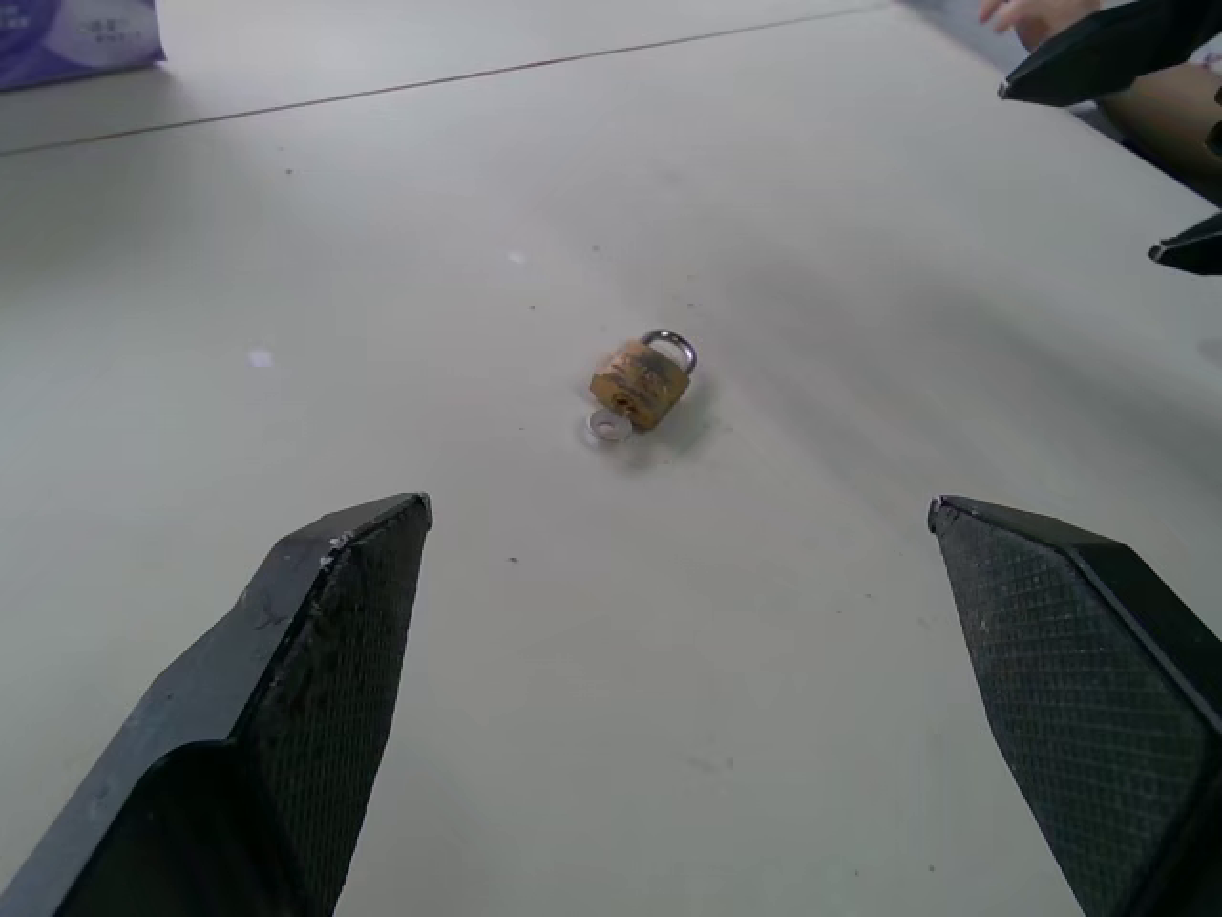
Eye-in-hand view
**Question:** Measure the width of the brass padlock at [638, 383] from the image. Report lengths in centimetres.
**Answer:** Approx. 2.3 centimetres

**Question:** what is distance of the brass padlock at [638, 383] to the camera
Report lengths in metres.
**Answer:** Approx. 0.225 metres

